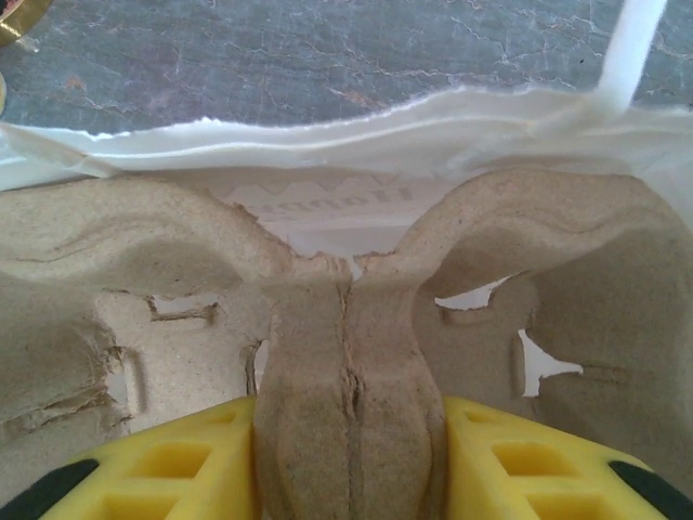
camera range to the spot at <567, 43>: 13.9 inches
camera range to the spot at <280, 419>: 2.8 inches
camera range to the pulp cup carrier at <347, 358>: 2.9 inches
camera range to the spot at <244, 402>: 3.3 inches
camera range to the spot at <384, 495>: 2.8 inches
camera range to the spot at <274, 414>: 2.8 inches
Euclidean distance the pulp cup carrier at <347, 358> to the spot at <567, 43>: 15.3 inches
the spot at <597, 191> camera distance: 3.1 inches
